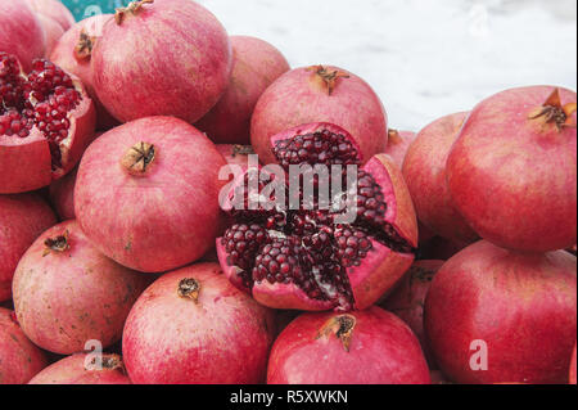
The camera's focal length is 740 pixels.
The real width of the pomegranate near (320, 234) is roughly 10.6 centimetres.
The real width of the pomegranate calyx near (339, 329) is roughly 1.9 centimetres.
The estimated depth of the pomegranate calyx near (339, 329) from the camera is 37.7 centimetres.
